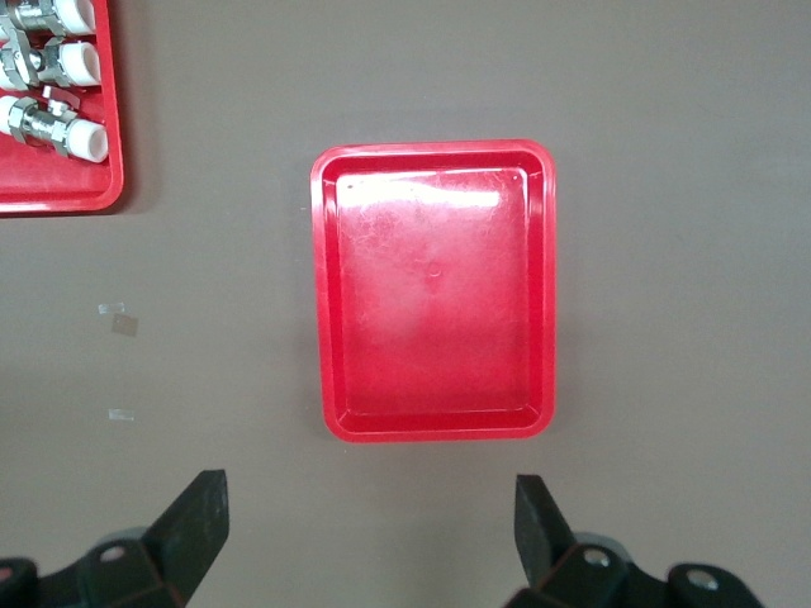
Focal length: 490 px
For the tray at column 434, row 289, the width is 264 mm.
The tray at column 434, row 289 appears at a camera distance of 567 mm.
